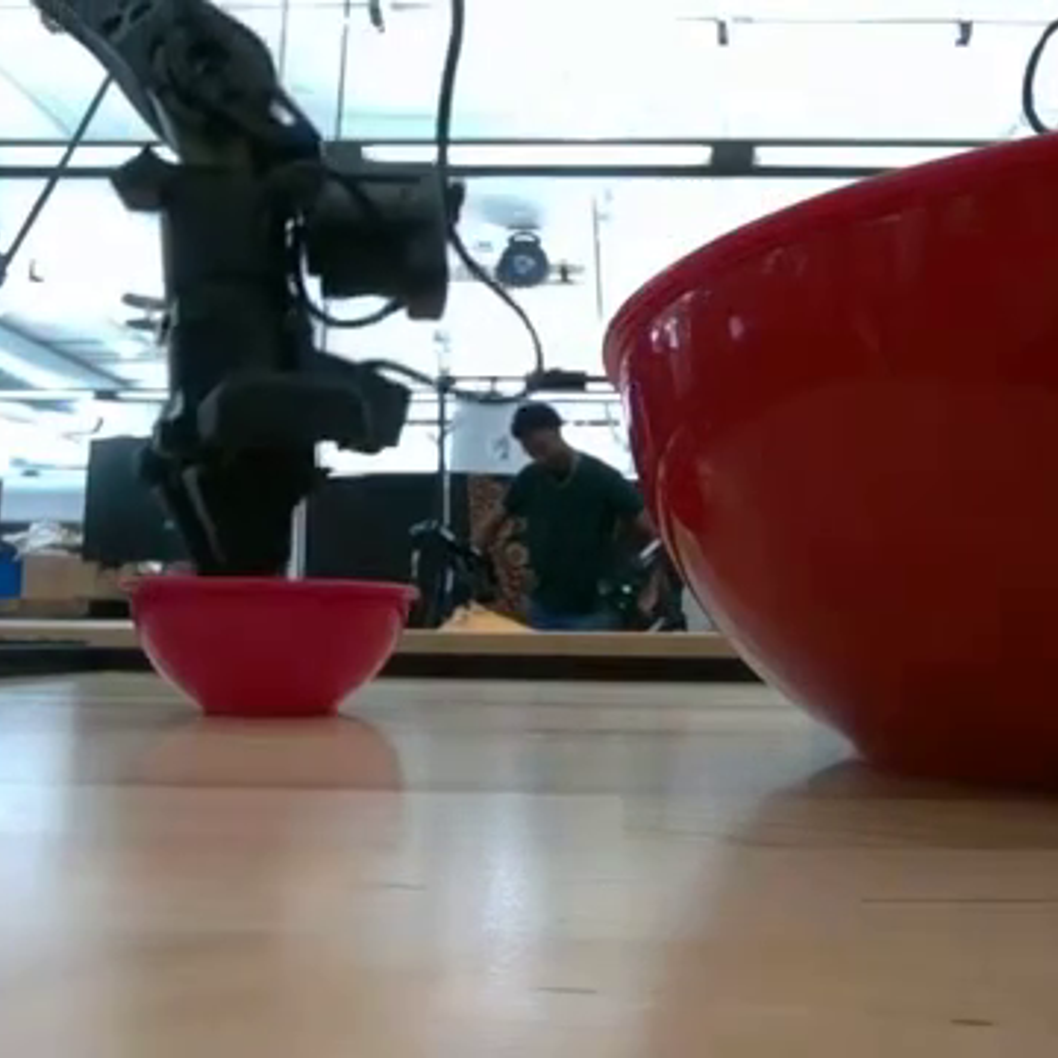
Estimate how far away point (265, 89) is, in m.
0.43
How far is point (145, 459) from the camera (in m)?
0.48
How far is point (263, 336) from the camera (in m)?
0.44
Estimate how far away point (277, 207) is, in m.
0.45
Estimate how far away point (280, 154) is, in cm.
44.3
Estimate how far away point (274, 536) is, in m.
0.43
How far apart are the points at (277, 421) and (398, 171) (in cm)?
17.0
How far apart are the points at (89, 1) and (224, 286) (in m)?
0.15
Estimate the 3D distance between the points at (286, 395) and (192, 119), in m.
0.16
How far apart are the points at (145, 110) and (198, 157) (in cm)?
3.4
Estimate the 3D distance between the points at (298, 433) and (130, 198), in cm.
16.9
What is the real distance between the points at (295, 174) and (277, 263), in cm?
5.0
